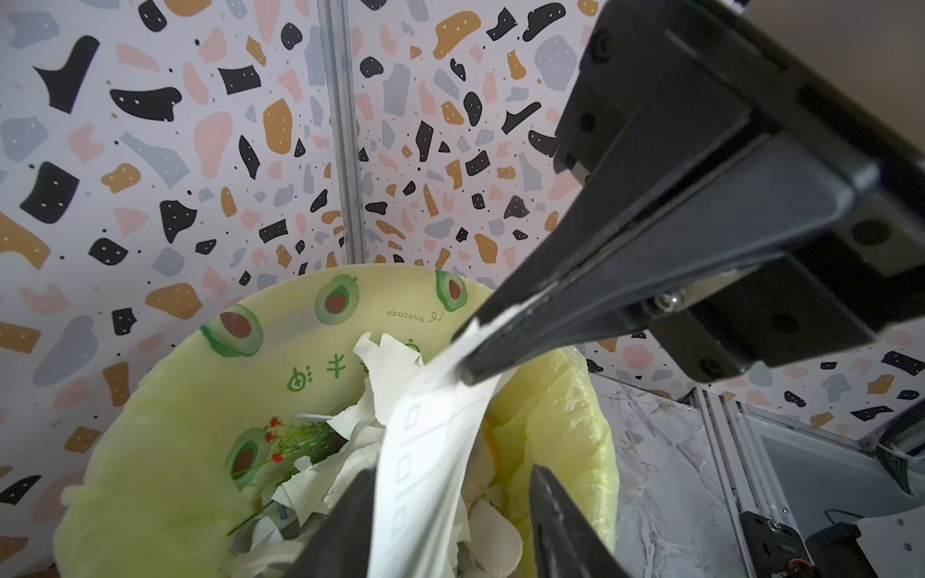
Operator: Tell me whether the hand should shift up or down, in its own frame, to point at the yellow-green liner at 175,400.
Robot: It's down in the gripper's frame.
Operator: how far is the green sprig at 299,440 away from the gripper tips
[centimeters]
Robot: It's 23.3 centimeters.
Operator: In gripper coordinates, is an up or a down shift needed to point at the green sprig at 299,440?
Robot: The gripper should go down.
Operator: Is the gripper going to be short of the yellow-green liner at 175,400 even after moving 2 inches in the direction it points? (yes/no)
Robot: Yes.
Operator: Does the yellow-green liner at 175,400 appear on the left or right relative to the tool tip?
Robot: From what I can see, left.
